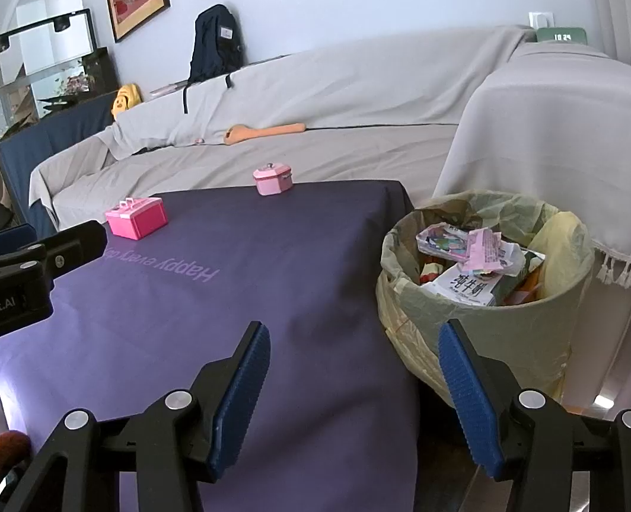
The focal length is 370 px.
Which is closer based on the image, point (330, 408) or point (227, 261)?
point (330, 408)

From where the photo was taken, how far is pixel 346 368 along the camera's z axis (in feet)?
0.930

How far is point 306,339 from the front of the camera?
285 mm

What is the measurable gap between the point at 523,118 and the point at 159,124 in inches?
72.07

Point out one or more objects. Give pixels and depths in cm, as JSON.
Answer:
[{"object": "lined trash bin", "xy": [483, 312], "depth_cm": 26.5}, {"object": "white carton", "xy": [462, 287], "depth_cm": 33.3}]

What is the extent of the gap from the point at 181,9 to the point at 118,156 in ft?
3.144

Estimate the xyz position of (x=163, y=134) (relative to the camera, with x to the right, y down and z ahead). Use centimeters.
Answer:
(-81.4, -62.3, 174.8)

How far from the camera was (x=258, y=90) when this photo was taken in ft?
4.275

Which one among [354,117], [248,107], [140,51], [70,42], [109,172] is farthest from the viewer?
[70,42]

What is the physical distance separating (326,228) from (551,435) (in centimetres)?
38.8

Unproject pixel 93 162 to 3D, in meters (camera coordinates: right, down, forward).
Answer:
(-1.370, -0.545, 1.895)

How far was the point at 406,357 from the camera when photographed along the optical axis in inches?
13.49

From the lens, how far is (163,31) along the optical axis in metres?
1.702

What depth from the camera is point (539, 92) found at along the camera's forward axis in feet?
1.075

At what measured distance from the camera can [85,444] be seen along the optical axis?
61mm

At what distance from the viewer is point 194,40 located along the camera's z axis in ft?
4.904

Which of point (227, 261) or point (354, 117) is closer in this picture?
point (227, 261)

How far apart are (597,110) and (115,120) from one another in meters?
2.599
